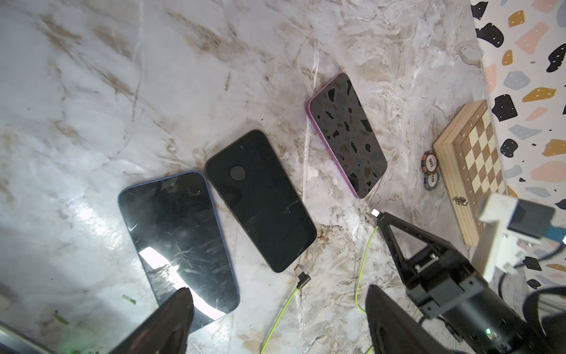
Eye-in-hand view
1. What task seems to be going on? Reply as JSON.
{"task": "plugging charging cables into phones"}
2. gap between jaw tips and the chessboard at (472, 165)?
425 mm, roughly.
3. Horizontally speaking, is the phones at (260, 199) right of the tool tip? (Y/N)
N
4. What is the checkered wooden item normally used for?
It is normally used for playing board games such as chess or checkers.
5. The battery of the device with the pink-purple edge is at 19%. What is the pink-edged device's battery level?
The pink-edged device's battery is at 19%.
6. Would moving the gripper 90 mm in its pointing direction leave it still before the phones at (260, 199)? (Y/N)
Y
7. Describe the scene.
Several dark, flat devices lie on a marble-patterned surface, with bright yellow-green cables nearby. A black robotic gripper reaches in from the lower right, and dark gripper fingers show at the bottom edge. A wooden checkered board sits at the right beside a terrazzo-patterned surface.
